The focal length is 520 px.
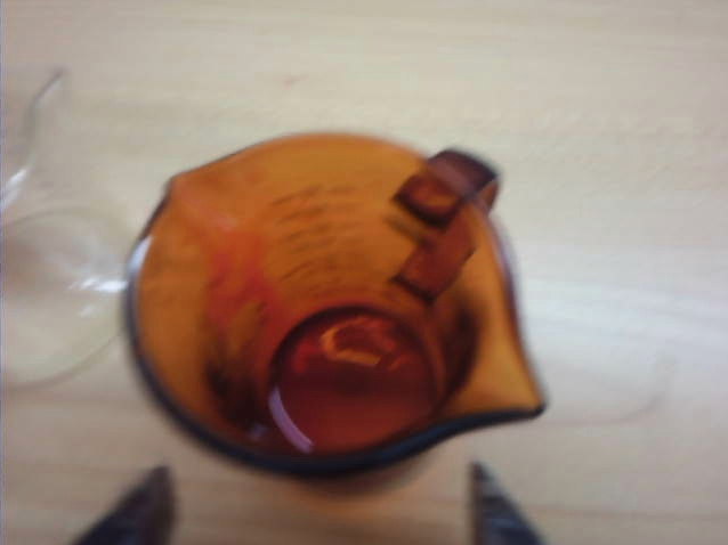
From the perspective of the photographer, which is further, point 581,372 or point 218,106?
point 218,106

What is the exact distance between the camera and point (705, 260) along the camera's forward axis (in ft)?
0.483

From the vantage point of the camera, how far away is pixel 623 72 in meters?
0.184

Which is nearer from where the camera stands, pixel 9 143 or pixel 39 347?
pixel 39 347

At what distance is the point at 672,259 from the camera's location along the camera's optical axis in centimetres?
14.8

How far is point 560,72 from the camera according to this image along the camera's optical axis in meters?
0.186

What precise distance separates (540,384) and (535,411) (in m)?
0.064

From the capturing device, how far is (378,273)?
124 millimetres

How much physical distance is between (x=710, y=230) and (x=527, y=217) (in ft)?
0.173

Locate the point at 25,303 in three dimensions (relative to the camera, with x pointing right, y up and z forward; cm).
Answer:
(-9.6, -0.9, 14.9)

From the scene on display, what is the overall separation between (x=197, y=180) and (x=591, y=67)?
15.7 cm

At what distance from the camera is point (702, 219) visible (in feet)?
0.504

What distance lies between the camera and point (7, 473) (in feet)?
0.419

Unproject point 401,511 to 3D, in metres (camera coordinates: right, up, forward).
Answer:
(0.009, -0.055, 0.120)

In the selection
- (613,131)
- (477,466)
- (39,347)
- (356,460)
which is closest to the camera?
(356,460)

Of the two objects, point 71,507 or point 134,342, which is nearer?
point 134,342

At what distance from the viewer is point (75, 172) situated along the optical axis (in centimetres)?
17.2

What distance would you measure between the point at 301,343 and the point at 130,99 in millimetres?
115

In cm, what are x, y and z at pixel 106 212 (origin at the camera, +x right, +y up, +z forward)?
(-8.0, 1.9, 16.3)

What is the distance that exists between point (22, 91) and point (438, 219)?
178mm

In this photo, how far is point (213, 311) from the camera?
0.096 metres

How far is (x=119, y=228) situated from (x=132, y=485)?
7.6cm

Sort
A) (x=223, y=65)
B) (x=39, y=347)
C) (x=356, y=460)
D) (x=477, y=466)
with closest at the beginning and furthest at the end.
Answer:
(x=356, y=460)
(x=477, y=466)
(x=39, y=347)
(x=223, y=65)
